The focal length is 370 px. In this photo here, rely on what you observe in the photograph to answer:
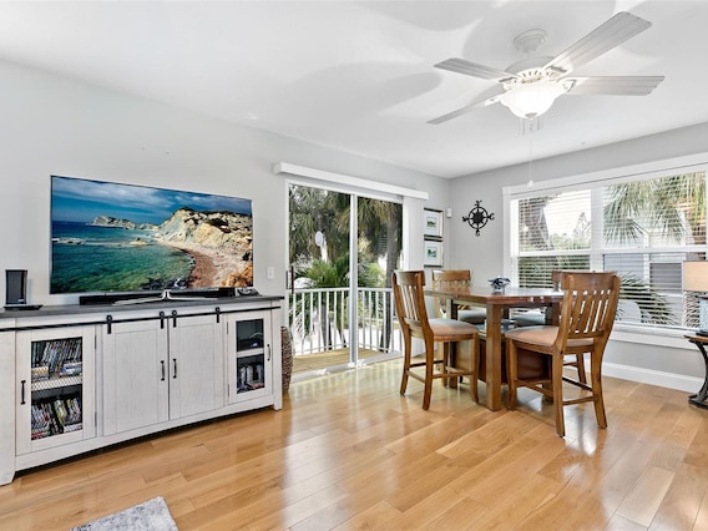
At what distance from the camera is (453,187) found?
5432mm

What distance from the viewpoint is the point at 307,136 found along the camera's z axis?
12.2ft

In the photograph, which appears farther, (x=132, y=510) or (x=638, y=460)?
(x=638, y=460)

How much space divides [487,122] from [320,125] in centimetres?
152

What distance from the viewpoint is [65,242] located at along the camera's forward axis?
252 centimetres

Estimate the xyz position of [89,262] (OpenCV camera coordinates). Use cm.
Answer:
(-180, -2, 259)

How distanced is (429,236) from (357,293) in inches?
57.6

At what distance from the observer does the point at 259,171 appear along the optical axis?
353cm

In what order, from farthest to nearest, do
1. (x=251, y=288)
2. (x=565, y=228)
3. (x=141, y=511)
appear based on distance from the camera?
(x=565, y=228) → (x=251, y=288) → (x=141, y=511)

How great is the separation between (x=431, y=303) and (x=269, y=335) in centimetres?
249

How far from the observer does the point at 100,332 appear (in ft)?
7.58

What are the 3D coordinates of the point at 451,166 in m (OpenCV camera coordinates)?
(1.28, -1.29, 4.77)

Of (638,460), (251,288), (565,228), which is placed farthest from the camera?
(565,228)

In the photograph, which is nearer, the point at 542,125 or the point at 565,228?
the point at 542,125

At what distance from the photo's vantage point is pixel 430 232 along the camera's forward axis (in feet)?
17.0

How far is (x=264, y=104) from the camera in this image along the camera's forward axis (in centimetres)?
299

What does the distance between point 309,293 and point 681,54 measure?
3.69 meters

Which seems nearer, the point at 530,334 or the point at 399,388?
the point at 530,334

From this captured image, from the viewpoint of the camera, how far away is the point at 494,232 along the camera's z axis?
16.1 ft

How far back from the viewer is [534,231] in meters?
4.58

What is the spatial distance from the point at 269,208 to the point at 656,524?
11.0 ft

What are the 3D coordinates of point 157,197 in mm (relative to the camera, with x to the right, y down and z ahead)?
(-1478, -515, 2850)

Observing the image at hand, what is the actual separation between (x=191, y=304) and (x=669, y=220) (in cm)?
437
